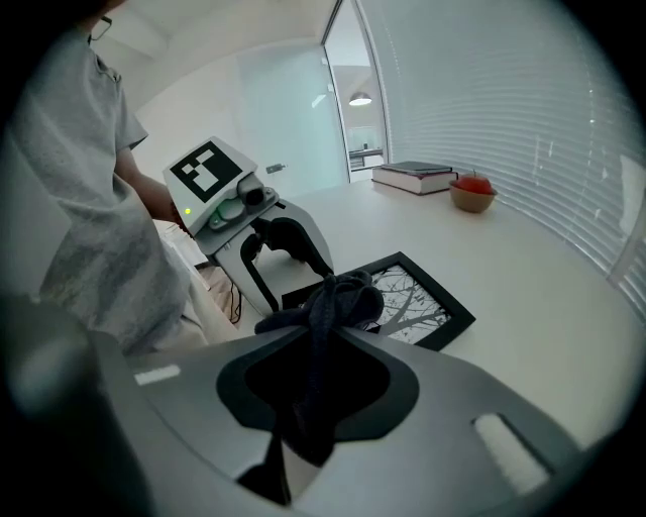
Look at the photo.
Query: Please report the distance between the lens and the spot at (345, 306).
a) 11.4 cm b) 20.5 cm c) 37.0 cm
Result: a)
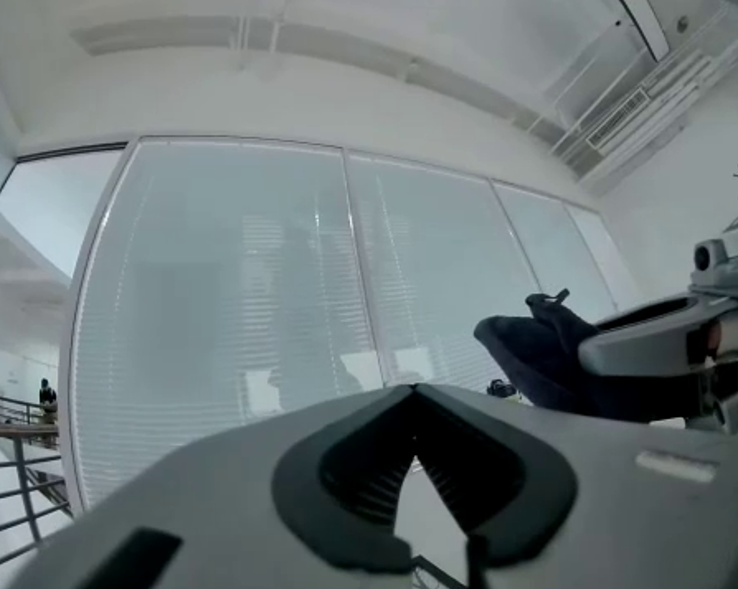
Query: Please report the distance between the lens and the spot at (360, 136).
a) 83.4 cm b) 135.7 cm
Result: b)
